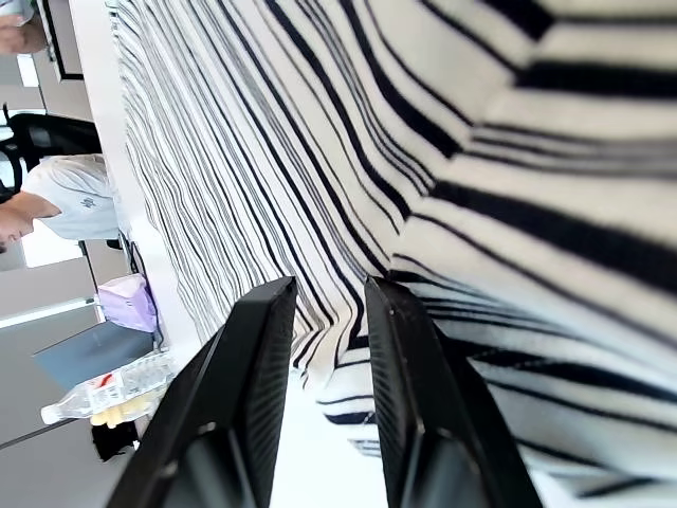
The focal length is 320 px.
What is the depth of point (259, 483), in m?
0.07
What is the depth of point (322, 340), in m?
0.13
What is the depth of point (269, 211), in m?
0.14
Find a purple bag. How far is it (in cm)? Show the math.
Position in the image: (125, 301)
Edge pixels: (119, 278), (135, 329)
Size in pixels = √((135 − 119)² + (329 − 278)²) = 53 px
Physical size ≈ 11.0 cm
Distance from the camera = focal length × physical size ÷ size in pixels = 320 × 11.0 ÷ 53 = 66.4 cm
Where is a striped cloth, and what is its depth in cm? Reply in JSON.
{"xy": [471, 152], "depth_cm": 6.8}
